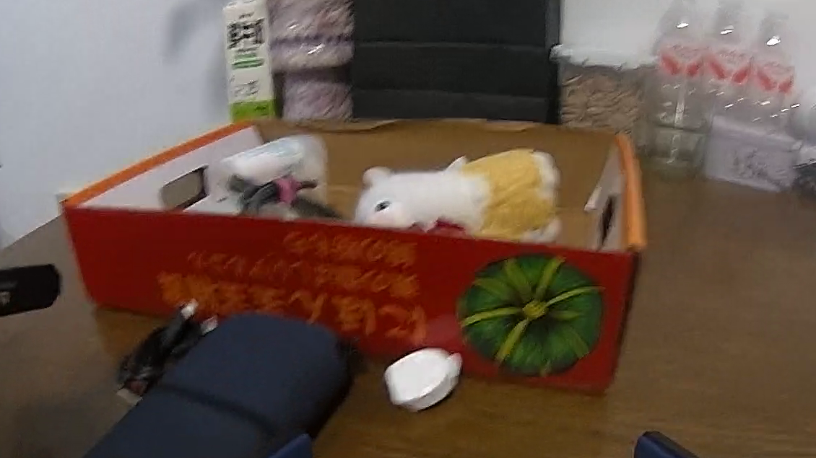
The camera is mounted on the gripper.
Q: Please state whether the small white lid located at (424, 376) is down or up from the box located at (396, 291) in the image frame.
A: Down.
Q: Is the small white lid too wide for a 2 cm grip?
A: Yes.
